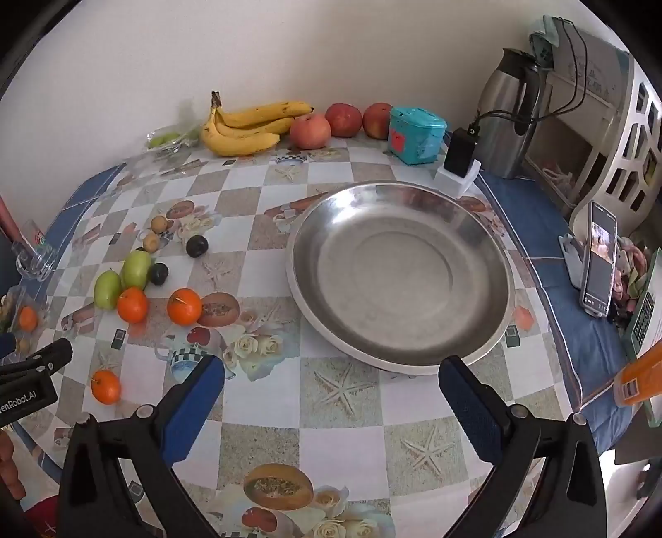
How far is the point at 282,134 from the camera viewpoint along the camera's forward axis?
0.422 m

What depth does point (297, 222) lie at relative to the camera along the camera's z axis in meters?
0.254

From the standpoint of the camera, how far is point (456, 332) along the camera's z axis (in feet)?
0.717

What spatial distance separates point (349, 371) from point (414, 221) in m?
0.199

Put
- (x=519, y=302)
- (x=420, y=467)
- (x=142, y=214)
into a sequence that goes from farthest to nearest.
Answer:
(x=142, y=214), (x=519, y=302), (x=420, y=467)

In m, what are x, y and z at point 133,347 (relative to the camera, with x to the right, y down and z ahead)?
(-0.213, 0.067, 0.207)

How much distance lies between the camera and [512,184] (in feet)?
1.226

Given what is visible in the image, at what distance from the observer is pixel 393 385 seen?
196mm

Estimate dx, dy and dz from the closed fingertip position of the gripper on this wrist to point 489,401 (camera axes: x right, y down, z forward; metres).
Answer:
(0.052, 0.003, -0.063)

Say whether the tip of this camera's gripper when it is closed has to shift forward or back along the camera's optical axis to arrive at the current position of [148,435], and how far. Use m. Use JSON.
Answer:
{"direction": "back", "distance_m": 0.079}

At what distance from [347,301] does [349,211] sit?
117mm

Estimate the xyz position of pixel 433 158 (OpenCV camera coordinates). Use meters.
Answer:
(0.181, -0.220, 0.380)

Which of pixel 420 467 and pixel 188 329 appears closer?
pixel 420 467

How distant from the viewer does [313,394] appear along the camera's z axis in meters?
0.193

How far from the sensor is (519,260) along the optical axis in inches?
10.54

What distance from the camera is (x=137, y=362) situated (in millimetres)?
199

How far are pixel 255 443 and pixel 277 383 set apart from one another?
5.6 centimetres

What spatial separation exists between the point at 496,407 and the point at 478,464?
0.159 m

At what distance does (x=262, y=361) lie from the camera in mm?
207

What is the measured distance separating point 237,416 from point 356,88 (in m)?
0.591

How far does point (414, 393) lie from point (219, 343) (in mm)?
179

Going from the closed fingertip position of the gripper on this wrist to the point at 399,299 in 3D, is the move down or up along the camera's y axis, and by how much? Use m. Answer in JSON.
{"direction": "up", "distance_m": 0.022}

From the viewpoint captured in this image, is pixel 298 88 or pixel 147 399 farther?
pixel 298 88

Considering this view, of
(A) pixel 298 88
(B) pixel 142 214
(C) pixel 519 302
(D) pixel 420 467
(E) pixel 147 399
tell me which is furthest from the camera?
(A) pixel 298 88

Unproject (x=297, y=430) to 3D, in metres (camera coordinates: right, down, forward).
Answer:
(-0.026, 0.115, 0.175)

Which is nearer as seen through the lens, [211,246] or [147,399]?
[147,399]

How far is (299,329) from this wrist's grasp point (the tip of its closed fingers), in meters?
0.100
